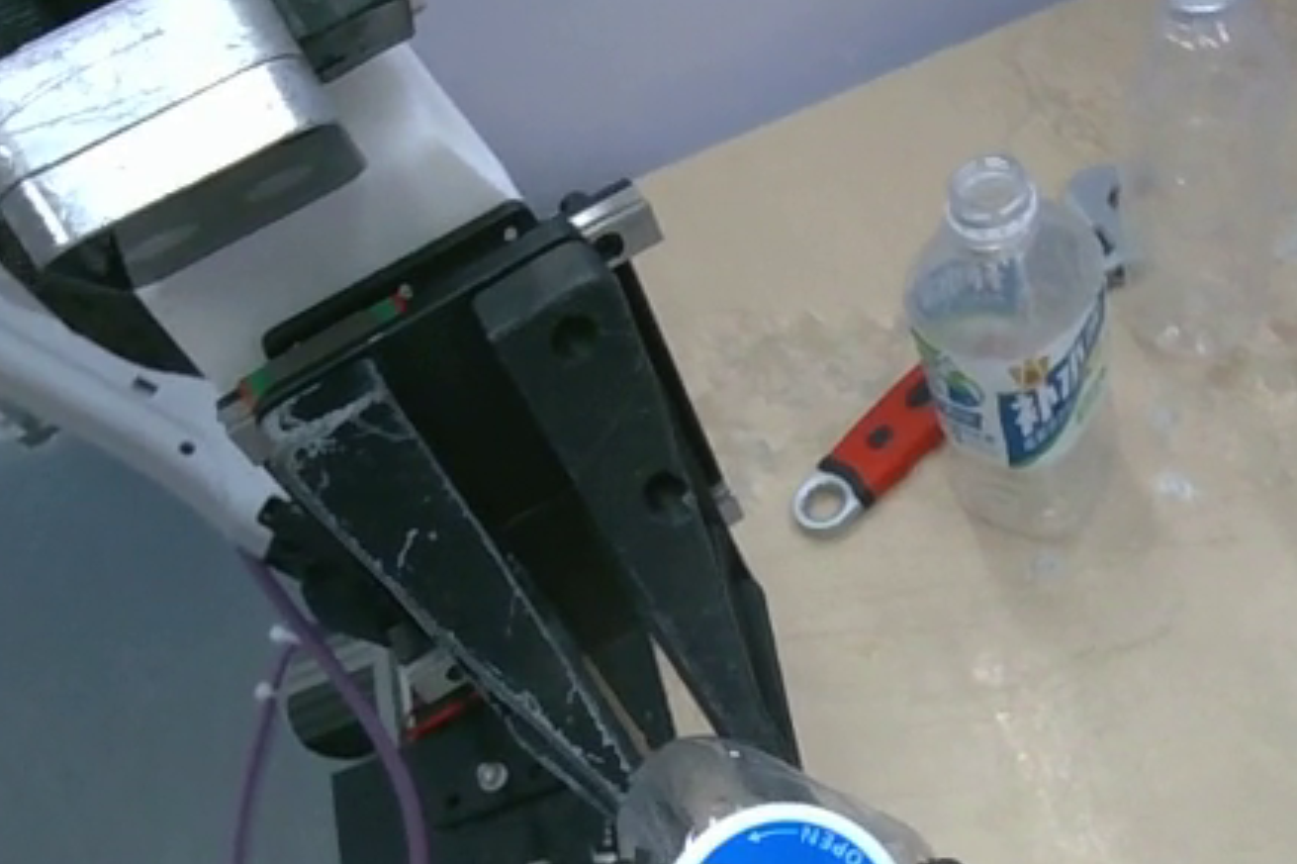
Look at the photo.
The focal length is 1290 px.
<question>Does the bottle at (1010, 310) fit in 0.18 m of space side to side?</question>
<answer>yep</answer>
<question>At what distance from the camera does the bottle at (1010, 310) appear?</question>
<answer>roughly 0.456 m</answer>
